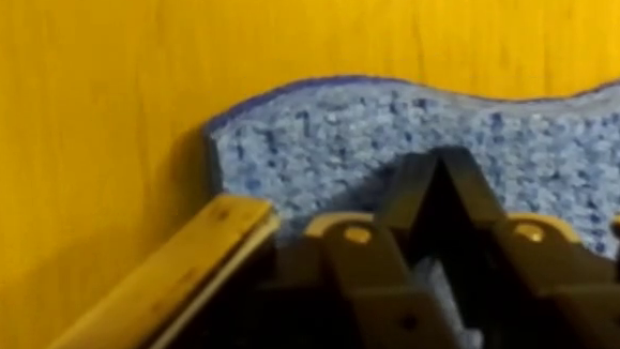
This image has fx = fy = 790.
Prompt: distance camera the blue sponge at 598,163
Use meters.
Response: Roughly 0.157 m

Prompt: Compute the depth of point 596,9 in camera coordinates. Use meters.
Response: Roughly 0.187 m

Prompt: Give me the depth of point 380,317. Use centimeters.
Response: Roughly 10.3 cm

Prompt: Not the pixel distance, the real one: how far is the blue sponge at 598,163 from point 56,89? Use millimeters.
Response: Roughly 117 mm

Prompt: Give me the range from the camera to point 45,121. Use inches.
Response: Roughly 7.0 in

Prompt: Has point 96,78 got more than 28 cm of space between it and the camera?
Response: No

